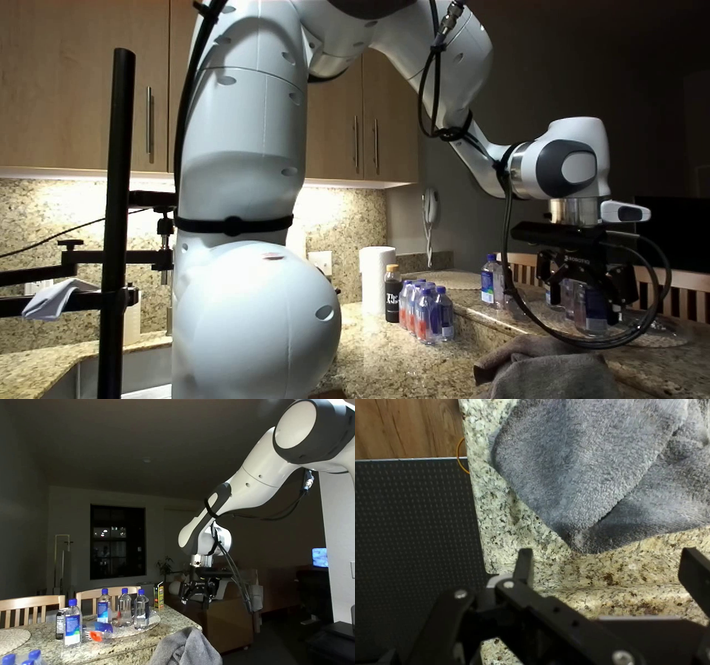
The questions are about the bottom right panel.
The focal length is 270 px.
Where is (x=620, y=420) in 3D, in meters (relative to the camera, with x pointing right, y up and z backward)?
(0.080, 0.102, -0.241)

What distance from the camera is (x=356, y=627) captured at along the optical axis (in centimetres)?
166.5

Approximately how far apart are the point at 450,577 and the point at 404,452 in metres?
0.67

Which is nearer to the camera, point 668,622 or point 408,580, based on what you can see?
point 668,622

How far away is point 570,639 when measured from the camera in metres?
0.08

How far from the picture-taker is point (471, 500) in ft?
4.33

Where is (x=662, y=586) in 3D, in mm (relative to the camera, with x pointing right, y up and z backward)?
(184, -77, -369)

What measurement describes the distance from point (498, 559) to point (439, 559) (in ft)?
3.61

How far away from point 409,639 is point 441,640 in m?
1.87

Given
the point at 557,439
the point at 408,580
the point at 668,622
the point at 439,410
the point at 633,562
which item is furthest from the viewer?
the point at 408,580

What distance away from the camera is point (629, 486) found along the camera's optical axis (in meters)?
0.23

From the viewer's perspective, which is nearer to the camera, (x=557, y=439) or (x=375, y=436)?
(x=557, y=439)

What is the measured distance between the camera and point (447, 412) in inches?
45.00

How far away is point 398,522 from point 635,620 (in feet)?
4.73

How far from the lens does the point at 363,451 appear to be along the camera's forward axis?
1.22 metres

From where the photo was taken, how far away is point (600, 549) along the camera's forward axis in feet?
0.79

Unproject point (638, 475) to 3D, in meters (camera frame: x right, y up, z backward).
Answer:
(0.094, 0.050, -0.232)

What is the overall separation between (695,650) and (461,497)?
1.31 m

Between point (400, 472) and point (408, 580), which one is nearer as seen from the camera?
point (400, 472)

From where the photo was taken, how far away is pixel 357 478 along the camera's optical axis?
49.86 inches

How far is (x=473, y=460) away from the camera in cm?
38.2

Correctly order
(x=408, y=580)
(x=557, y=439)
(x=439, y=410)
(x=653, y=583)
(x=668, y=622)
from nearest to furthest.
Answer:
(x=668, y=622) → (x=557, y=439) → (x=653, y=583) → (x=439, y=410) → (x=408, y=580)

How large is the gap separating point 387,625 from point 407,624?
0.12 meters
